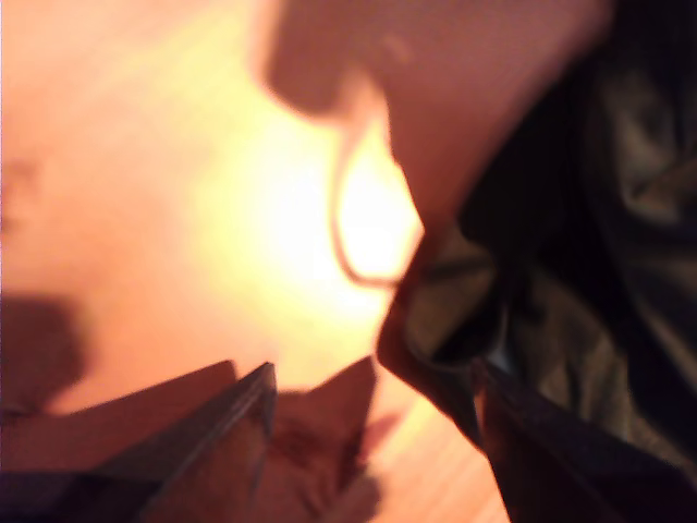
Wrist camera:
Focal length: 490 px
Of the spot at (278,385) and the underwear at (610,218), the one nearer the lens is the spot at (278,385).
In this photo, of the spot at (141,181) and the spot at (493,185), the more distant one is the spot at (493,185).
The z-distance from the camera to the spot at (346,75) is 17.1 centimeters.
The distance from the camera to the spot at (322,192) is 16.7 centimeters.
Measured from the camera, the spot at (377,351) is 17.2 centimeters away.
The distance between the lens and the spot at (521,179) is 19.0 centimeters.
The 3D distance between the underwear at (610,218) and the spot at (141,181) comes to 16.7 centimeters.
